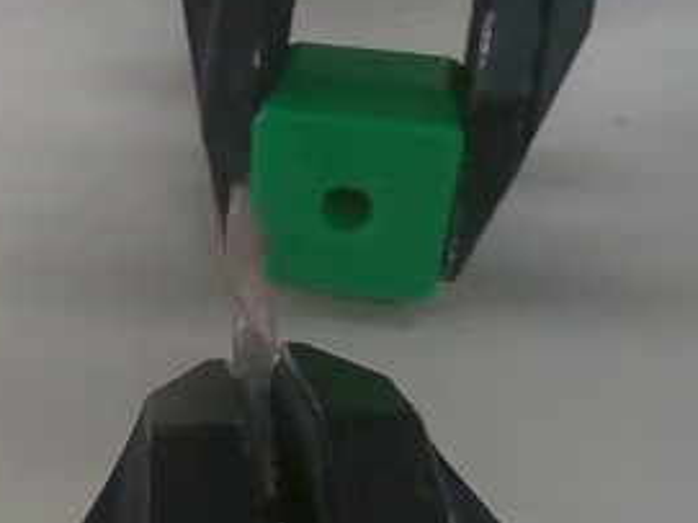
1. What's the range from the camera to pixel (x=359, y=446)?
7.5 centimeters.
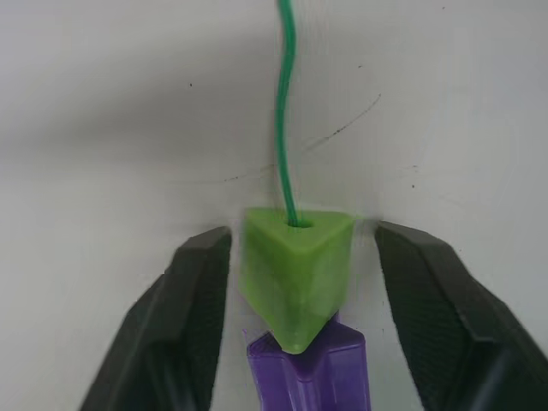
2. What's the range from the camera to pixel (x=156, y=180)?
9.8 centimeters.
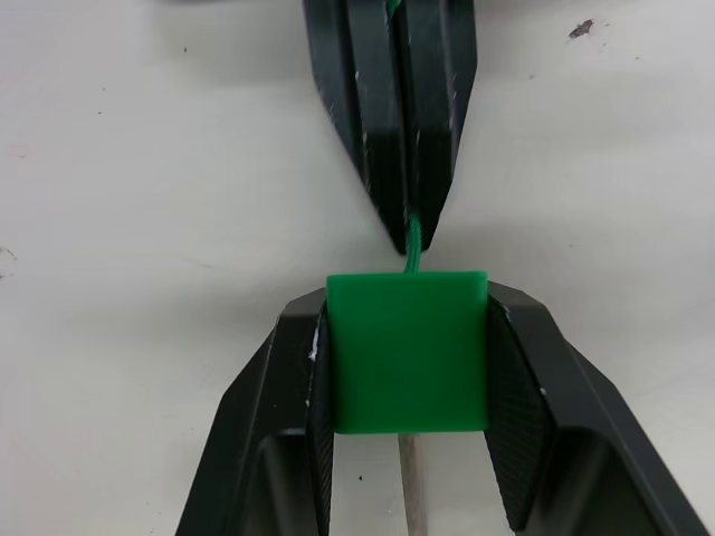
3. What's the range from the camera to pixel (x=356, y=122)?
8.6 centimeters.
